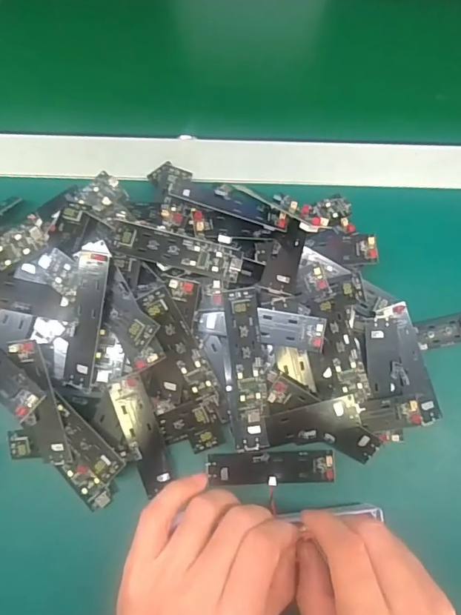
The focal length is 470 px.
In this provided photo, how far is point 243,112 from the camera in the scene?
1.284m

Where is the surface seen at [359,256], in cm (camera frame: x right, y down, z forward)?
(9.8, -3.9, 35.8)

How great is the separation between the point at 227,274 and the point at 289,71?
3.436 feet

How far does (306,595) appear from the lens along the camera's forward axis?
265 millimetres

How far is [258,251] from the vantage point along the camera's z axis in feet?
1.210

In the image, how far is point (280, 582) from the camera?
27.0 cm

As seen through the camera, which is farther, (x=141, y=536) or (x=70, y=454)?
(x=70, y=454)

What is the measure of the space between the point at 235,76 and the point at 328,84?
9.74 inches

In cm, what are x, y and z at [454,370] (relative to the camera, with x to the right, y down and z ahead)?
(17.2, 4.8, 36.2)

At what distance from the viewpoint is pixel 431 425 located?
352 mm

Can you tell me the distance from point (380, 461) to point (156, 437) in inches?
6.44

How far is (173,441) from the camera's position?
342 millimetres

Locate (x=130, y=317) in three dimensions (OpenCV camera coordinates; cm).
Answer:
(-6.7, 0.7, 31.7)

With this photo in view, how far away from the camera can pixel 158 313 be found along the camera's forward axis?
0.316 m

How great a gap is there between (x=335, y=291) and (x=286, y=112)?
1.033 metres

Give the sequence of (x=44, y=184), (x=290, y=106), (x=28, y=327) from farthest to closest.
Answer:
(x=290, y=106)
(x=44, y=184)
(x=28, y=327)

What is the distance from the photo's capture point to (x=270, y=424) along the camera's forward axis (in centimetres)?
34.2

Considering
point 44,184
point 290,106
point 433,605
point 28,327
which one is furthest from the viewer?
point 290,106

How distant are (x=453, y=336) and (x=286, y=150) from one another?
0.212m

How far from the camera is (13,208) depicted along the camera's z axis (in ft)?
1.265

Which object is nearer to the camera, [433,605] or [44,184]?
[433,605]

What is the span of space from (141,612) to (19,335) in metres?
0.187

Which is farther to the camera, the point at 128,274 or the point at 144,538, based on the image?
the point at 128,274
